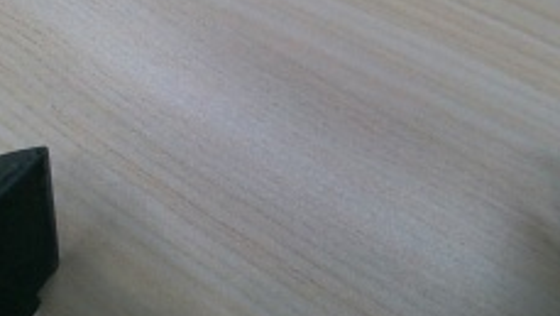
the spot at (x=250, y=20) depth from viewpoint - 12.0 centimeters
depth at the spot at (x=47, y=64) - 11.3 centimeters
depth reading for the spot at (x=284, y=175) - 10.5 centimeters
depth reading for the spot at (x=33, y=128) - 10.6 centimeters
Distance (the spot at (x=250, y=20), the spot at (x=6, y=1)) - 5.7 centimeters
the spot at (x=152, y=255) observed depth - 9.7 centimeters
